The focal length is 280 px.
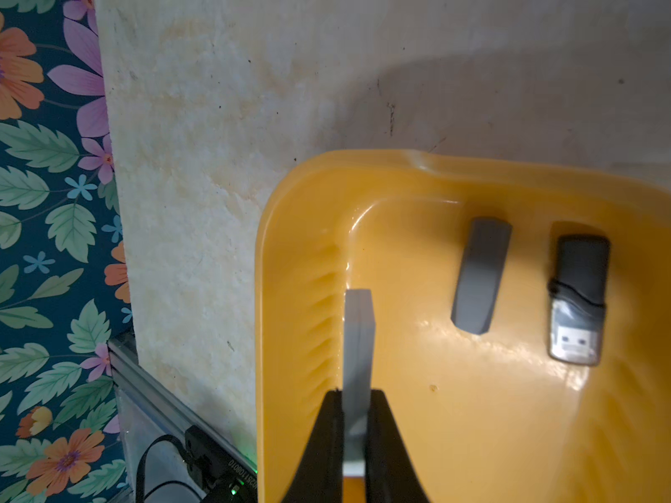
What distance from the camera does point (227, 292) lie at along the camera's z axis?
25.7 cm

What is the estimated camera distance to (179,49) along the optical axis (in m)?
0.231

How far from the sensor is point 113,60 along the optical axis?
0.285 meters

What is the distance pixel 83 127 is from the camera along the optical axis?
0.370 metres

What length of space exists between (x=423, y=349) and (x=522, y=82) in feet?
0.439

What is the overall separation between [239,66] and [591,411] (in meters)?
0.278

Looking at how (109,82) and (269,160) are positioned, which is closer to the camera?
(269,160)

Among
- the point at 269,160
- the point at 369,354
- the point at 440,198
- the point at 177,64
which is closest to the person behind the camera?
the point at 369,354

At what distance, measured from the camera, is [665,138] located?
10.2cm

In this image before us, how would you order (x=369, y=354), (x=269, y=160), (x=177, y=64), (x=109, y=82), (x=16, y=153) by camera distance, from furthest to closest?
(x=16, y=153) > (x=109, y=82) > (x=177, y=64) > (x=269, y=160) > (x=369, y=354)

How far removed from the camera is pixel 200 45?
0.217m

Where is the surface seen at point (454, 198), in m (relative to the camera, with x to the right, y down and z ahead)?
(0.060, -0.025, 0.141)

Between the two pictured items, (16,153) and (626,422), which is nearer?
(626,422)

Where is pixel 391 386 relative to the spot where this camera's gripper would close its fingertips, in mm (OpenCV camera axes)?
(34, 32, 86)

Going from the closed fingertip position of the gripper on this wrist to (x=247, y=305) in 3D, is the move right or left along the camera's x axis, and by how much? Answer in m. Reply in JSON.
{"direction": "left", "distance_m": 0.078}

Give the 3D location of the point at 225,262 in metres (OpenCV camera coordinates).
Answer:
(-0.096, 0.009, 0.251)

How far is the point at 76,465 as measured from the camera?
472mm

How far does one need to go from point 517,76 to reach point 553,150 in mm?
34

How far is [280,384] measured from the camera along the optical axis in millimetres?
153

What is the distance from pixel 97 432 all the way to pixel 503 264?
2.149 feet

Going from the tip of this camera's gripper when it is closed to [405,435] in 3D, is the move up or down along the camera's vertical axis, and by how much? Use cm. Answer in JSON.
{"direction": "down", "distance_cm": 6.2}

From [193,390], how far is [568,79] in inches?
15.65

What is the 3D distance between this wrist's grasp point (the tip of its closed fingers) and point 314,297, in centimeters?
6.9

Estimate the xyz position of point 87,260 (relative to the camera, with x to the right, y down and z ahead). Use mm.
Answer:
(-357, 11, 411)

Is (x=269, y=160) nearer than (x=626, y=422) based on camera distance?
No

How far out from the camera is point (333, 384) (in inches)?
7.99
